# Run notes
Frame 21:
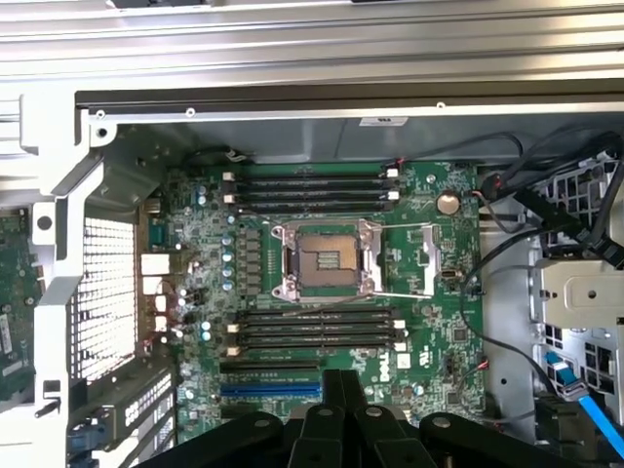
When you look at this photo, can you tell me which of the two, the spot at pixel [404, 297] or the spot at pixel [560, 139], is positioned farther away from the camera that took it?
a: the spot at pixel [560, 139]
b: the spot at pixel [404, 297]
b: the spot at pixel [404, 297]
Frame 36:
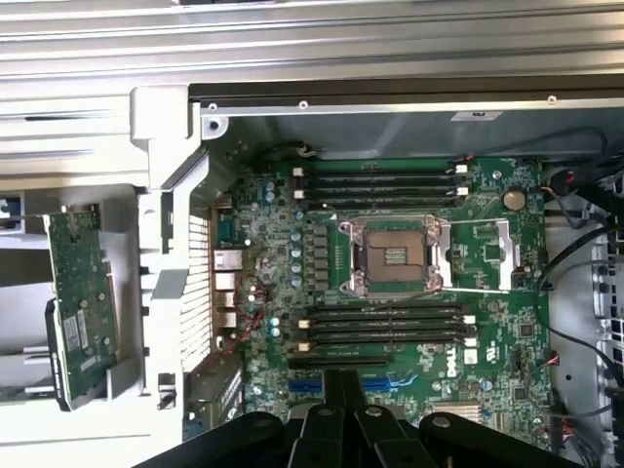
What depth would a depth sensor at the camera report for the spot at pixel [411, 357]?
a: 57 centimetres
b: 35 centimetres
b: 35 centimetres
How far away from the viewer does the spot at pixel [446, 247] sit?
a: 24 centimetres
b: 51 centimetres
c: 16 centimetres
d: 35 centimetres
d: 35 centimetres
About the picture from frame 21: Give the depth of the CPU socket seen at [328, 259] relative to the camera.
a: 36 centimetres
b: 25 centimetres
a: 36 centimetres
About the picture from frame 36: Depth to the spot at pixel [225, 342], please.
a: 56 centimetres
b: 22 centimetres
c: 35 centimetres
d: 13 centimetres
c: 35 centimetres
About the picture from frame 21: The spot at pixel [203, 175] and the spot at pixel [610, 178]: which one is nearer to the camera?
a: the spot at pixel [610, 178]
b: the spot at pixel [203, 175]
a: the spot at pixel [610, 178]
